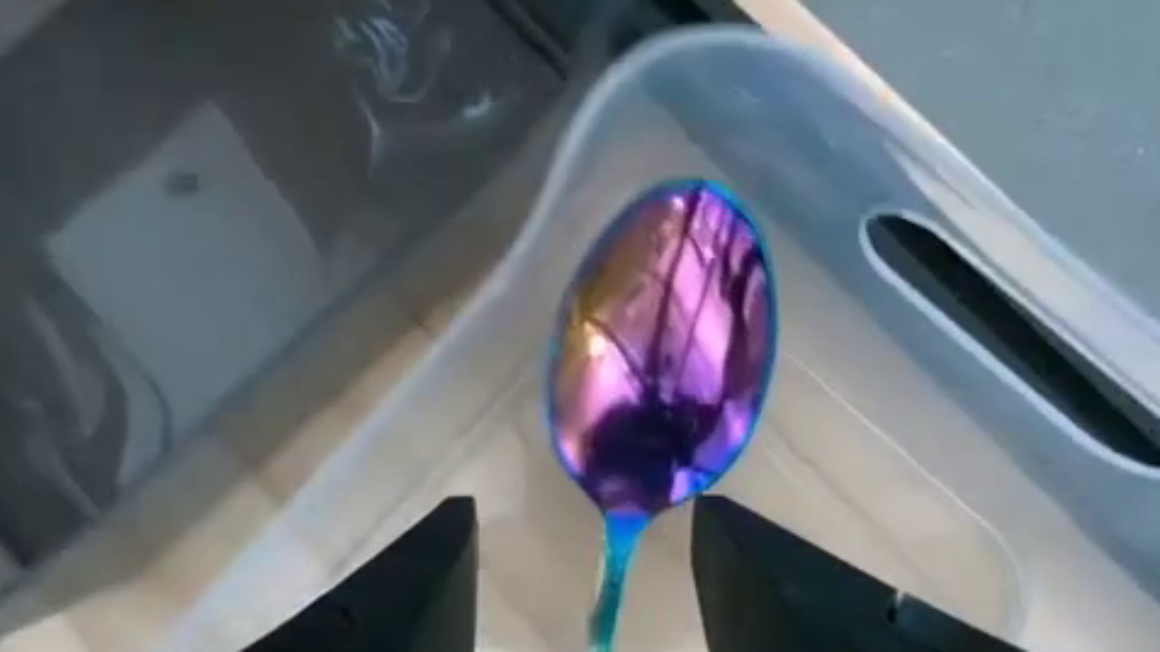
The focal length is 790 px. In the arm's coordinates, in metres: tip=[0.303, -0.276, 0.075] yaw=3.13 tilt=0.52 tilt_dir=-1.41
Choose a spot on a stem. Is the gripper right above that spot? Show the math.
Stem: at (621, 531)
Spot straight below the gripper: (596, 517)
Offset right in the picture ≈ 0.005 m
Offset up in the picture ≈ -0.002 m
Picture right, in the arm's axes = (cos(yaw), sin(yaw)) = (cos(3.13), sin(3.13)) = (-1.000, 0.012)
Picture up, in the arm's axes = (-sin(yaw), cos(yaw)) = (-0.012, -1.000)
Move = offset right × picture right + offset up × picture up = 0.005 × (-1.000, 0.012) + (-0.002) × (-0.012, -1.000) = (-0.005, 0.002) m
New position = tip + move = (0.303, -0.276) + (-0.005, 0.002) = (0.298, -0.274) m
Length of the move = √((-0.005)² + 0.002²) = 0.005 m
Lined up (within 0.02 m)? 0.005 < 0.02, so yes
